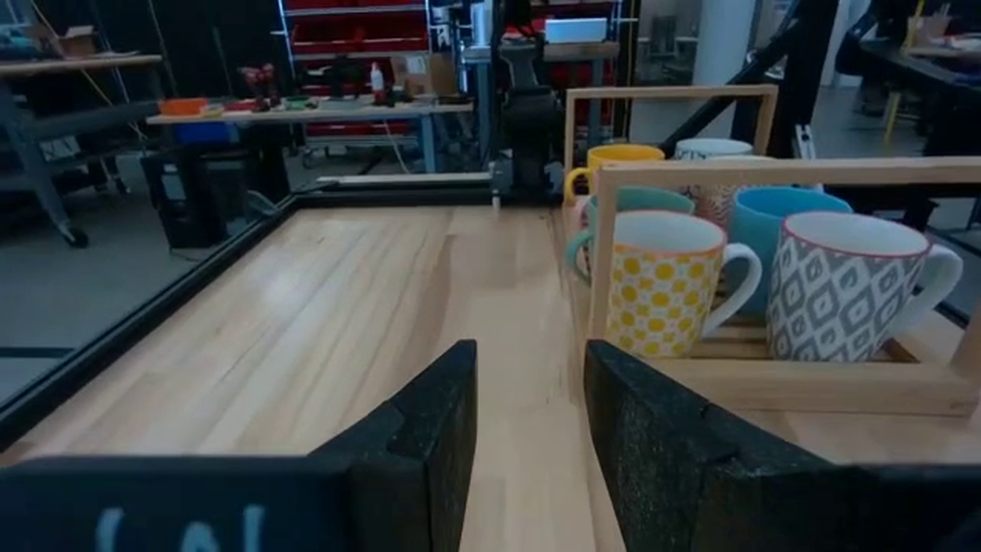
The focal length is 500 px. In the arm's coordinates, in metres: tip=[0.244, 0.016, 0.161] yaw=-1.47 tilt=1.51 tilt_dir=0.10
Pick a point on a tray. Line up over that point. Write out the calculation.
Tray: at (736, 385)
Where the gripper would land: below the picture
Error right in the picture ~ 0.148 m
Error up in the picture ~ 0.185 m
Picture right, in the arm's axes = (cos(yaw), sin(yaw)) = (cos(-1.47), sin(-1.47)) = (0.101, -0.995)
Picture up, in the arm's axes = (-sin(yaw), cos(yaw)) = (0.995, 0.101)
Move = error right * picture right + error up * picture up = 0.148 * (0.101, -0.995) + 0.185 * (0.995, 0.101) = (0.199, -0.129) m
Target = tip + move = (0.244, 0.016) + (0.199, -0.129) = (0.443, -0.113) m
Length of the move = sqrt(0.199**2 + (-0.129)**2) = 0.237 m
Lined up already (within 0.02 m)? 0.237 >= 0.02, so no
